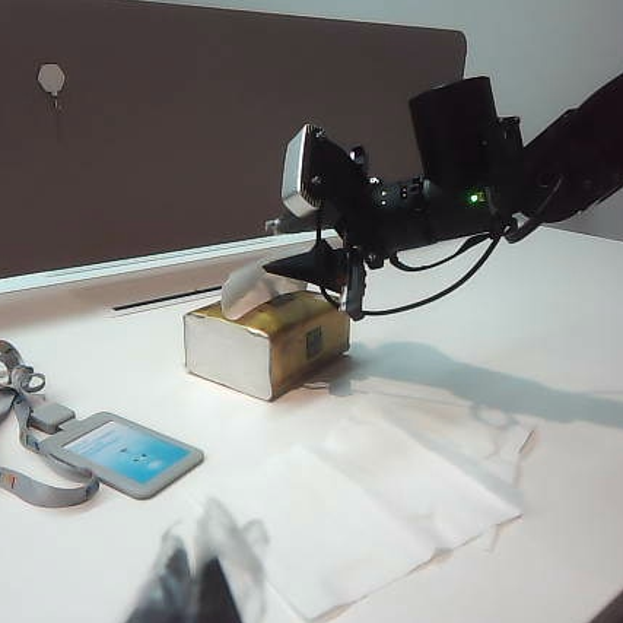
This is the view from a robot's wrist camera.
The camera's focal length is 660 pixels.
Question: Can I get the width of the tissue box? No need to be exact. Reply in plain English.
Answer: The tissue box measures 9 cm across.

Question: how long is the tissue box actually, not in the image
No need to be exact. Reply in plain English.
Answer: Tip to tip, the tissue box measures about 16 cm.

Question: what depth is the tissue box at
No need to be exact. Reply in plain English.
Answer: The tissue box sits 55 cm from the camera.

